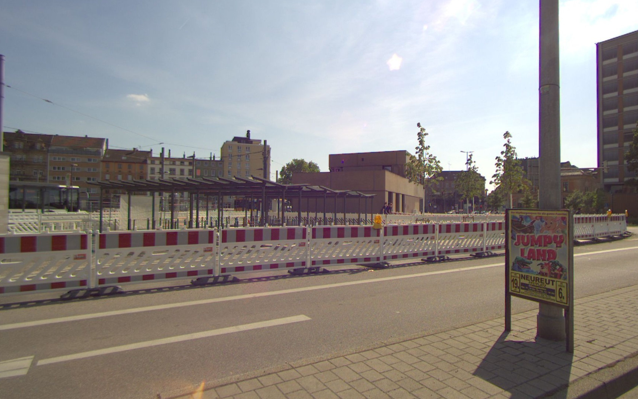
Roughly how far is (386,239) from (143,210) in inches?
533

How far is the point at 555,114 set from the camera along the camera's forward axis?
3.66 metres

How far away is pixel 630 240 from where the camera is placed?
1515 centimetres

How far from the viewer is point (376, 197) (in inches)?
1240

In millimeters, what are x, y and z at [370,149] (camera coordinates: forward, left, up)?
(41185, -5777, 5404)

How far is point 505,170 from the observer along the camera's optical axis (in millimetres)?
21968

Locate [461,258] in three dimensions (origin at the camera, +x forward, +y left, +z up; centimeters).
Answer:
(1017, -395, -159)

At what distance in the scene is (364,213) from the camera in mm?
28446

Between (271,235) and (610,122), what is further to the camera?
(610,122)

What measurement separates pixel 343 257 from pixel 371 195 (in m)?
22.9

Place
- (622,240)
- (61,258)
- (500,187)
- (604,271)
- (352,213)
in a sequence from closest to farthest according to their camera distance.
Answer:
1. (604,271)
2. (61,258)
3. (622,240)
4. (500,187)
5. (352,213)

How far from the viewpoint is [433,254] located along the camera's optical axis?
1066 cm

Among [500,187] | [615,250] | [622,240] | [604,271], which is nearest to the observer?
[604,271]

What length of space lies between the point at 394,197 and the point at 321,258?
28927 millimetres

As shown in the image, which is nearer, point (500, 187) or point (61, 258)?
point (61, 258)

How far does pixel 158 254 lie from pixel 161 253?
406mm

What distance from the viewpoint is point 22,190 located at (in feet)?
82.2

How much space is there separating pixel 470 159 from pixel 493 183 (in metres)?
5.89

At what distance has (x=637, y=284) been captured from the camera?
19.7 feet

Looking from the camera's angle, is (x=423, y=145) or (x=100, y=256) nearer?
(x=100, y=256)

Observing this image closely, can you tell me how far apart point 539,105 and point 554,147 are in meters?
0.45

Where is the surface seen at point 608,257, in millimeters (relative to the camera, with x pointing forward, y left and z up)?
(10220, -8108, -1552)

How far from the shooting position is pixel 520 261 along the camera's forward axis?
3.68 meters
